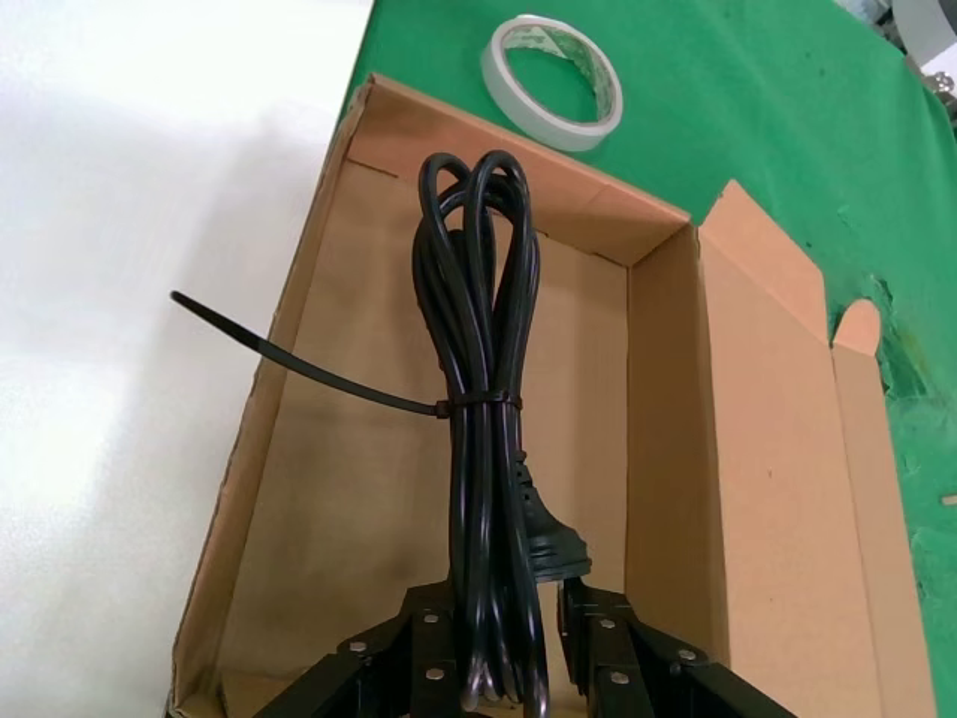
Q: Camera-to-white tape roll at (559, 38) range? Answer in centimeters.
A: 36.8 cm
